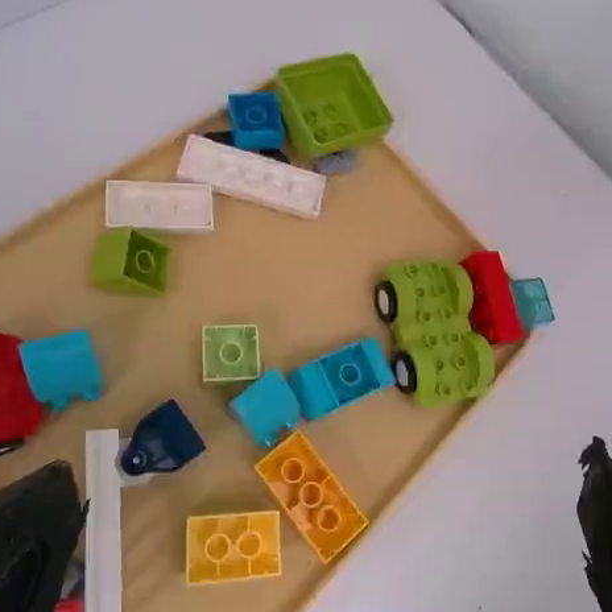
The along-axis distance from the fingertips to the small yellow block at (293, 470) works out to 14.6cm.
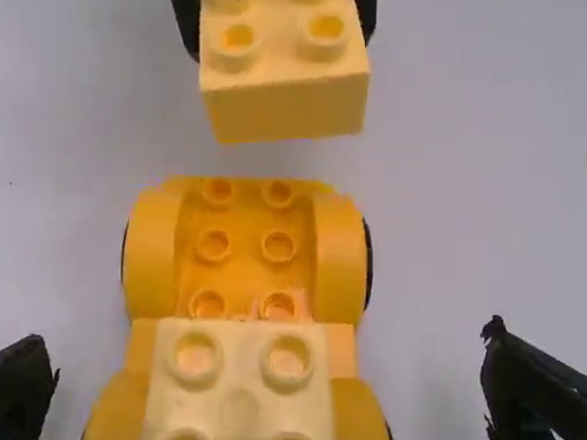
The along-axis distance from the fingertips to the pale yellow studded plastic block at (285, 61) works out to 1.7cm.
